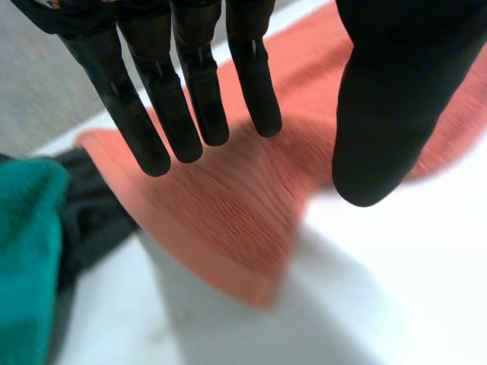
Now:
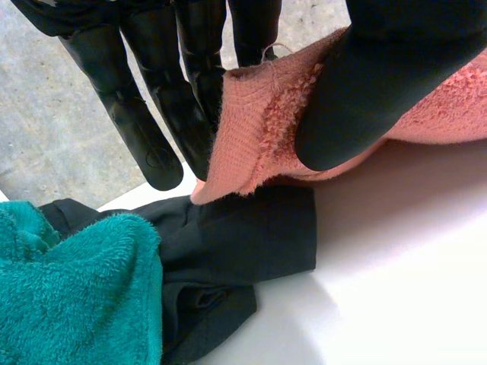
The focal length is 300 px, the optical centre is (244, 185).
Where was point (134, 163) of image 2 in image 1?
[55, 111]
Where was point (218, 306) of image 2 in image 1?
[113, 220]
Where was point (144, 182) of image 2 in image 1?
[69, 129]
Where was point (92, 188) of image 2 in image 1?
[13, 138]
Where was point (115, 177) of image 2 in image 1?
[37, 125]
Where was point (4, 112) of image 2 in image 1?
out of view
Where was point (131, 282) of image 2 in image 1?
[34, 205]
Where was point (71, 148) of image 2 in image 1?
out of view
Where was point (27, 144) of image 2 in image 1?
out of view
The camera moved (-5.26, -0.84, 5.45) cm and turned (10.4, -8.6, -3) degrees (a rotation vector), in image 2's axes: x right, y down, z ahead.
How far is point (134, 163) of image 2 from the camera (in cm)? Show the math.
Match in image 1: (55, 111)
Lens distortion: small
Corrected for the turn = (55, 111) rotated by (-10.4, 8.6, 3) degrees = (119, 163)
Parallax in x = 119 - 134 = -15 px
Pixels from centre = 119 - 244 = -125 px
Depth = (focal length · move right - pixels from centre · move ahead) / parallax = (300 · (-5.26) - (-125) · 5.45) / (-15) = (-1578 - (-681.25)) / (-15) = -896.75 / (-15) = 59.8 cm
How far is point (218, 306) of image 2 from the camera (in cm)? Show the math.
Match in image 1: (113, 220)
Lens distortion: small
Corrected for the turn = (113, 220) rotated by (-10.4, 8.6, 3) degrees = (157, 268)
Parallax in x = 157 - 218 = -61 px
Pixels from centre = 157 - 244 = -87 px
Depth = (focal length · move right - pixels from centre · move ahead) / parallax = (300 · (-5.26) - (-87) · 5.45) / (-61) = (-1578 - (-474.15)) / (-61) = -1103.85 / (-61) = 18.1 cm
